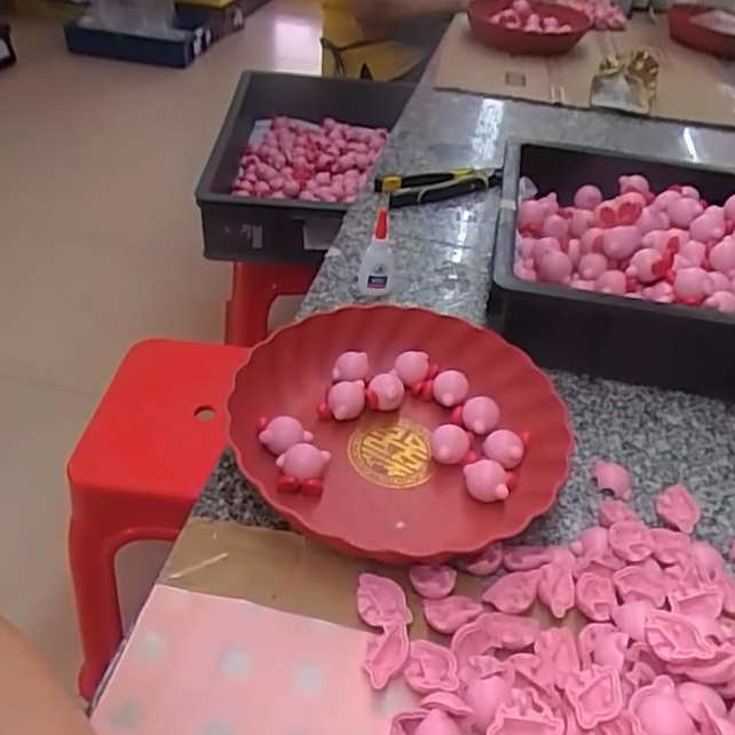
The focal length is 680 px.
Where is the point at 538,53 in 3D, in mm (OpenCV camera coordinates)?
(316, -579, 1251)

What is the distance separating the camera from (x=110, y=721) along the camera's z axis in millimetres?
352

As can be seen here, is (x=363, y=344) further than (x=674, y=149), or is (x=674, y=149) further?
(x=674, y=149)

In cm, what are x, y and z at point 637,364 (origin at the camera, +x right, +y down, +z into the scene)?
(23.0, -0.2, 57.8)

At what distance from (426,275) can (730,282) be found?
0.900 ft

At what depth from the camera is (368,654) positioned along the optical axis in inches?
15.17

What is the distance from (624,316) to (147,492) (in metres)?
0.54

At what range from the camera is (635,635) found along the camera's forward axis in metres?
0.38

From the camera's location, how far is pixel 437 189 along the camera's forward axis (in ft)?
2.66

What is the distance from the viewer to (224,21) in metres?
2.59

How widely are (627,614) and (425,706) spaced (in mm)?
135

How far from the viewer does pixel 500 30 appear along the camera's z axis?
48.65 inches

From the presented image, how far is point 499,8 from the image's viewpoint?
1225 millimetres

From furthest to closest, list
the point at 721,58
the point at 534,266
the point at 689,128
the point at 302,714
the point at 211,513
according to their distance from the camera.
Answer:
the point at 721,58 → the point at 689,128 → the point at 534,266 → the point at 211,513 → the point at 302,714

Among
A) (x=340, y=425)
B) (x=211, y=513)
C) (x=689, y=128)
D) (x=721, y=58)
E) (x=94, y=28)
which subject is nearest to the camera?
(x=211, y=513)

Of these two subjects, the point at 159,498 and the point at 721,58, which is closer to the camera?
the point at 159,498

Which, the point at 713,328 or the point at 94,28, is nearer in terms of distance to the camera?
the point at 713,328

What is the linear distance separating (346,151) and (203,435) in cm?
69.2

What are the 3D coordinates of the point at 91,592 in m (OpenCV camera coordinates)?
(-0.333, 0.271, 0.817)

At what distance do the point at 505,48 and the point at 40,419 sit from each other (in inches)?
56.48

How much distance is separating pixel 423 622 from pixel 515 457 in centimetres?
13.9

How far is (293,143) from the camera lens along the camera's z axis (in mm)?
1306

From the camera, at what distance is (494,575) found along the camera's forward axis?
1.438 ft
